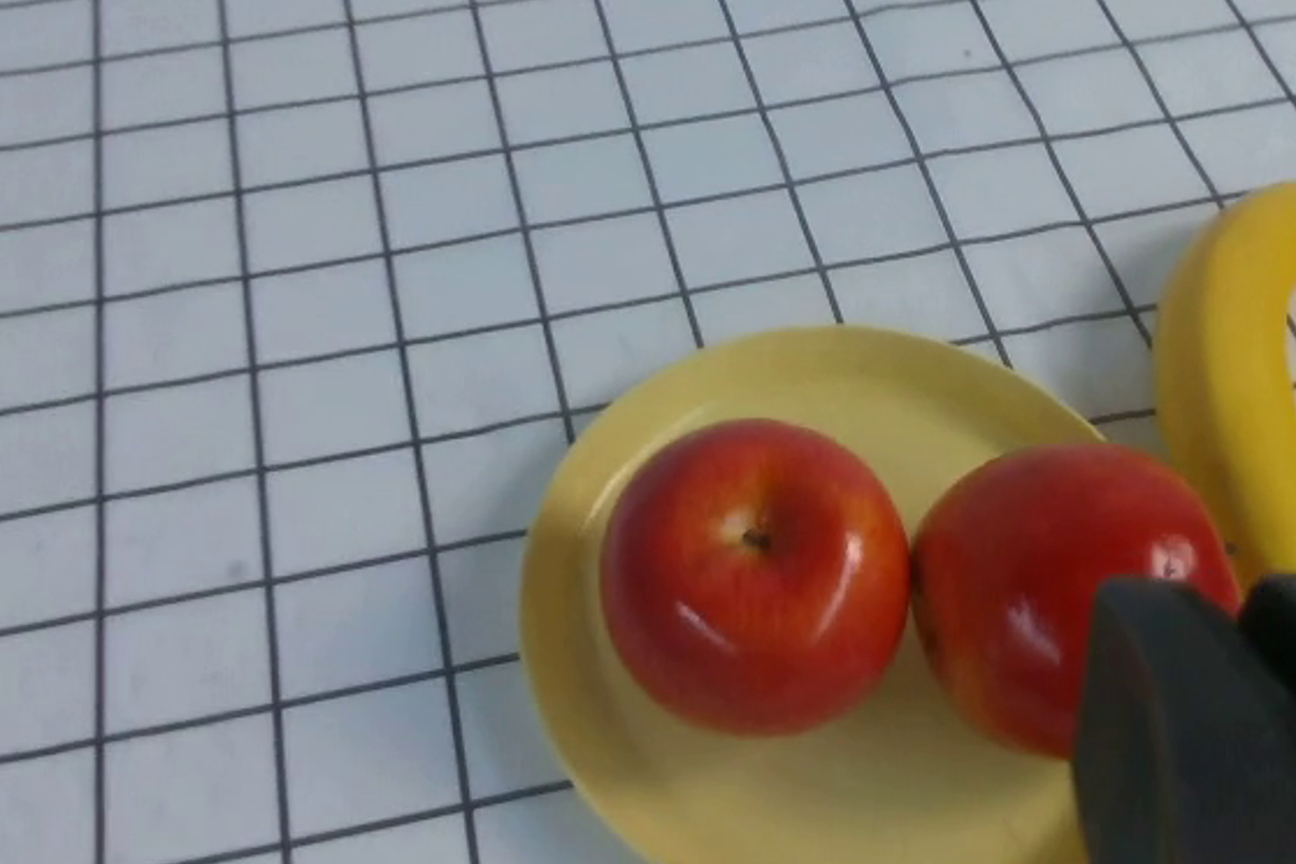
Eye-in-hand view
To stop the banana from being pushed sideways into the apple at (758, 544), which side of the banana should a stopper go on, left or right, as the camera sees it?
left

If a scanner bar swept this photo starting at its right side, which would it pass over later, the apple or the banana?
the apple

